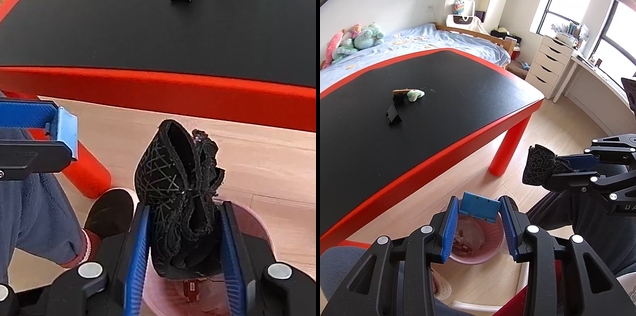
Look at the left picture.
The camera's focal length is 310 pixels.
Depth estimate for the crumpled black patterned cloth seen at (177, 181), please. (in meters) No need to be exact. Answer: 0.11 meters.
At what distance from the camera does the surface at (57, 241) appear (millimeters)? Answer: 371 millimeters.
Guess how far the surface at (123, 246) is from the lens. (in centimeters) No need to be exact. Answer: 9 centimeters.
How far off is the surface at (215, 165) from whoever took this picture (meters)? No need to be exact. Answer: 0.12 meters.
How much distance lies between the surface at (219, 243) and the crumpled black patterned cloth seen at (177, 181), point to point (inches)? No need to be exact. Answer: 1 inch.
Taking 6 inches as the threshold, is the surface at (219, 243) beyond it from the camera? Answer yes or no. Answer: No.
